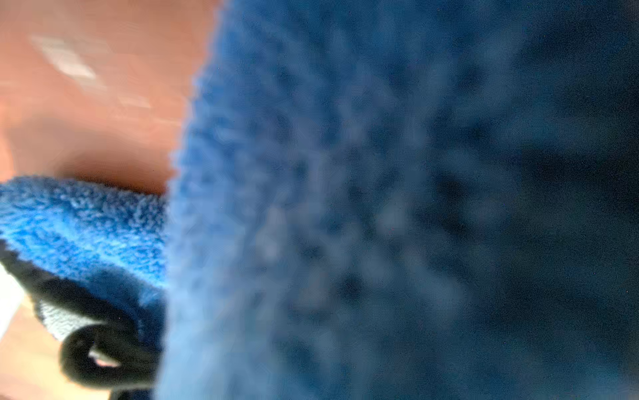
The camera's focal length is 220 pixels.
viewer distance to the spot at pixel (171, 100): 6.4 cm.
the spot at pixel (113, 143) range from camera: 7.2 cm.
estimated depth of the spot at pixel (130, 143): 7.2 cm.
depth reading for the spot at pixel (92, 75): 6.2 cm.
